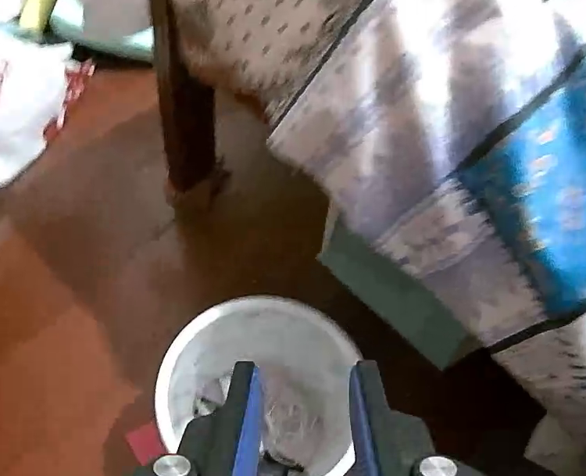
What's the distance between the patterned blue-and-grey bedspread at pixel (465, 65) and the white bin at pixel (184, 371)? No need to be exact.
35 cm

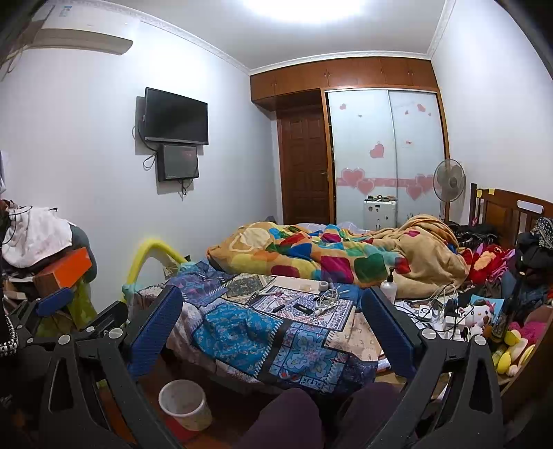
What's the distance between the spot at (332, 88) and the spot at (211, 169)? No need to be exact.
180 cm

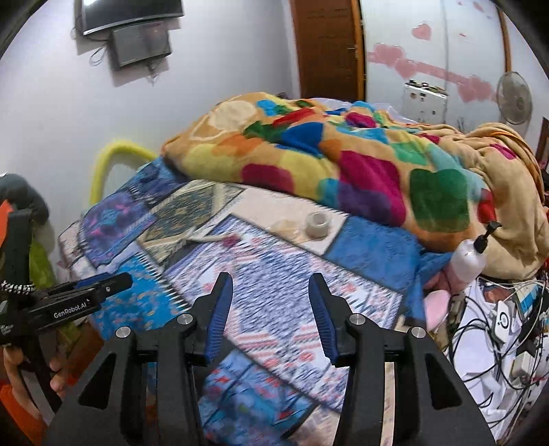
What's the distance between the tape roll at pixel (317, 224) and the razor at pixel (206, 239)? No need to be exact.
19 cm

